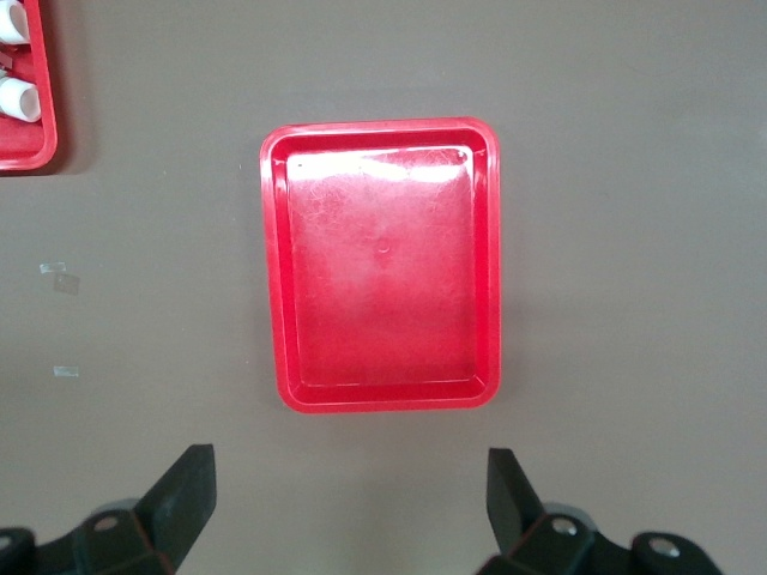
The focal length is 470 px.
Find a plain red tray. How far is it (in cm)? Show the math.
Location: (381, 222)
Edge pixels: (378, 122), (391, 408)
Apparent size = sqrt((391 - 378)^2 + (408 - 122)^2) = 286 px
Actual size: about 33.1 cm
Depth = focal length * actual size / apparent size = 470 * 33.1 / 286 = 54.4 cm
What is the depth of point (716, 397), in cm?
57.8
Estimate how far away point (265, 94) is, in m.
0.530
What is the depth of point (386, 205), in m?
0.546
